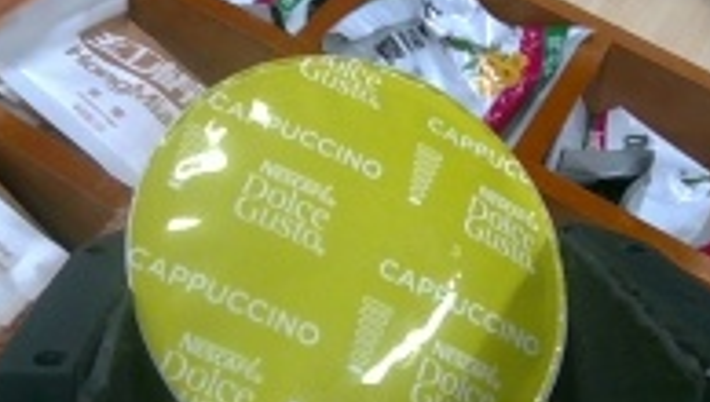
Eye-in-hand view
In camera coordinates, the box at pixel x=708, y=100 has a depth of 22.8 cm.
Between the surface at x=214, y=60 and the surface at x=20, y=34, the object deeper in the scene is the surface at x=214, y=60.
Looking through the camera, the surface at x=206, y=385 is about 8.3 cm away.
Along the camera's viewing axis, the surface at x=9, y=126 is 17.5 cm out.
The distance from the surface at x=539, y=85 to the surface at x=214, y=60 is 9.0 cm.
